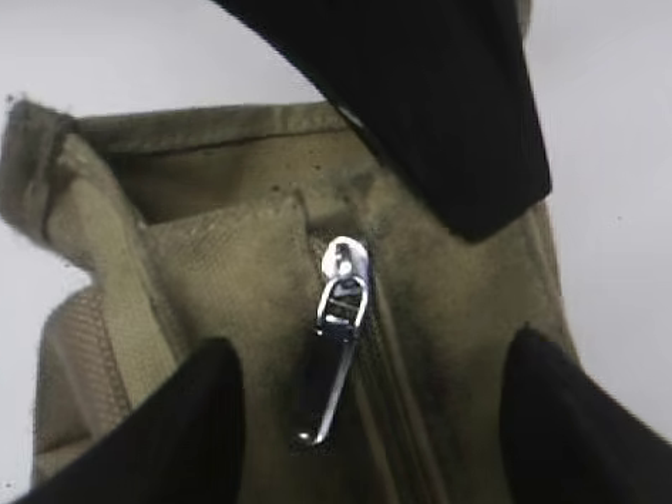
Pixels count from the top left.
> How far is the spot at pixel (185, 383) from where the picture was taken (cm)? A rough figure will do.
~10 centimeters
> what is distance of the spot at pixel (664, 113) to the camera
(Unit: cm) A rough figure will do.
~37 centimeters
> is the spot at pixel (100, 489) nearer to camera compared to the spot at pixel (592, 200)
yep
> Tell me the distance from the viewpoint to the spot at pixel (574, 13). (Unit: cm) A rough figure will do.
~38 centimeters
> Let me know the depth of the spot at pixel (648, 9). (Unit: cm) A rough figure will do.
~38 centimeters
> Is the separation between the spot at pixel (647, 90) and the camera under 60 centimeters?
yep
